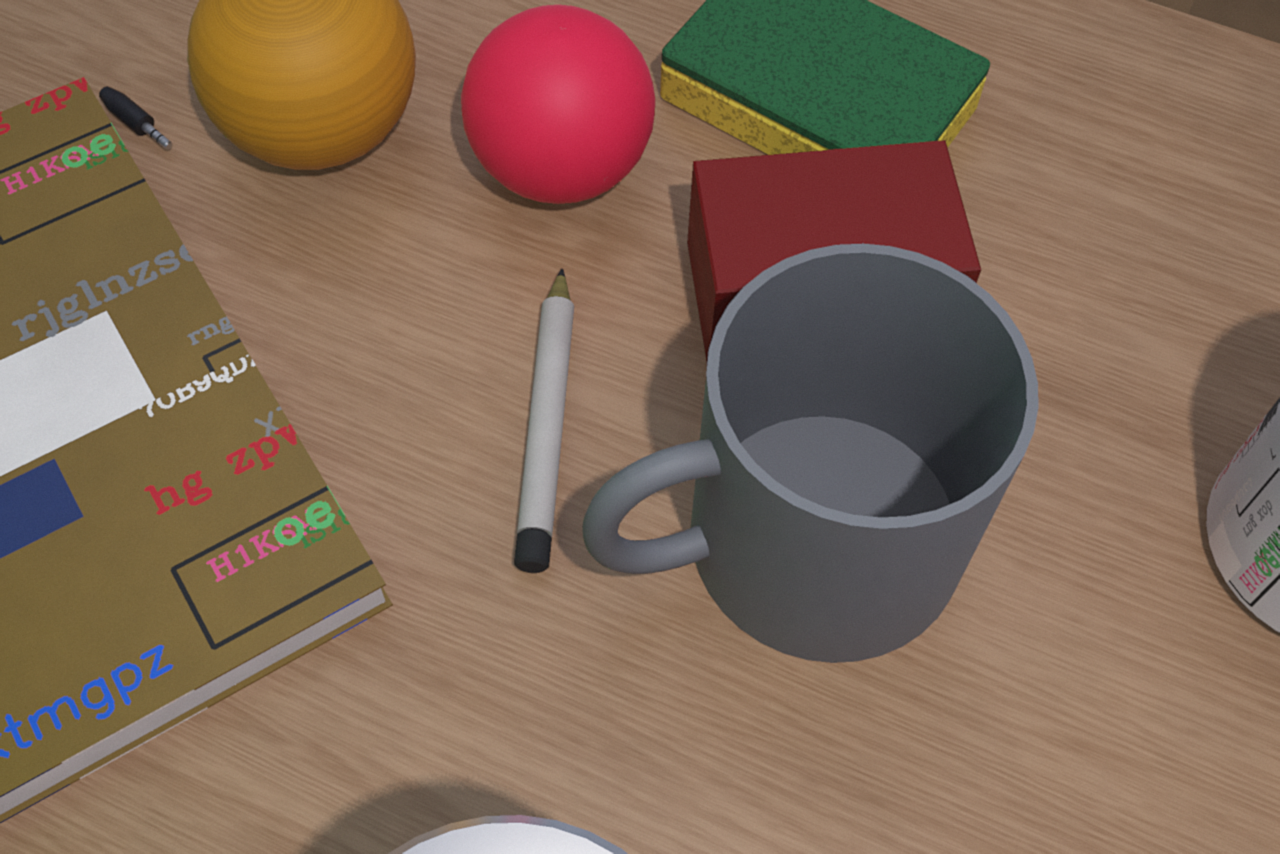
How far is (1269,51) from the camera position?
1.880ft

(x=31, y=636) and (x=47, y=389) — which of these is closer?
(x=31, y=636)

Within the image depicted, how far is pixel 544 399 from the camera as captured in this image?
1.573 ft

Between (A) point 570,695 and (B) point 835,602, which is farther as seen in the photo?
(A) point 570,695

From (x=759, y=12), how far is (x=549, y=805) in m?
0.29

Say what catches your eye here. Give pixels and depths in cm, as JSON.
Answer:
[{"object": "ball", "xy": [558, 104], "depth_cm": 47.8}, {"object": "mug", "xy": [846, 430], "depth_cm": 48.4}]

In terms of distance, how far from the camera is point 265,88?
483mm

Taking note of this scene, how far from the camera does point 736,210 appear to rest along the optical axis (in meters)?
0.47

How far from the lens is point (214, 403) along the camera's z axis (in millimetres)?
470

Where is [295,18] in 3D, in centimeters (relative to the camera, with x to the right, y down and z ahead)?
(-11.1, -13.2, 48.0)

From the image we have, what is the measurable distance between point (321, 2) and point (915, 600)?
0.27 meters

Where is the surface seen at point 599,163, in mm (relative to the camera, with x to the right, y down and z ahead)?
(-13, -87, 492)

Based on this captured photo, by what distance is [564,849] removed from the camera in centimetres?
28.1

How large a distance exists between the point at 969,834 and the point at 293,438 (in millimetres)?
235

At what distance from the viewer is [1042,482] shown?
48.0 centimetres

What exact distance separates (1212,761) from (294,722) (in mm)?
270

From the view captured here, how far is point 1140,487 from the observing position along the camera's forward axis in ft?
1.57
